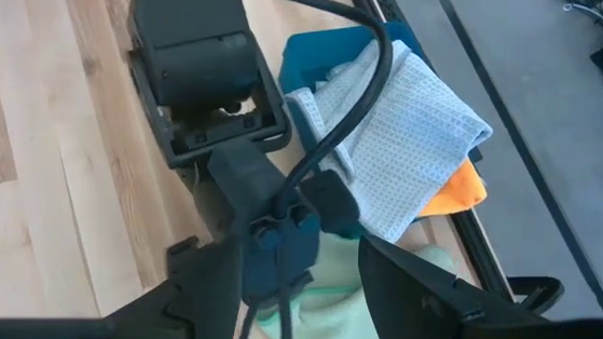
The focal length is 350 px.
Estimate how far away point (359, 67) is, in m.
0.451
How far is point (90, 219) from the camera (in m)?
0.359
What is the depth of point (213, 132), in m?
0.222
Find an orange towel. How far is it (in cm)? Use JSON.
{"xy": [457, 190], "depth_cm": 38.4}
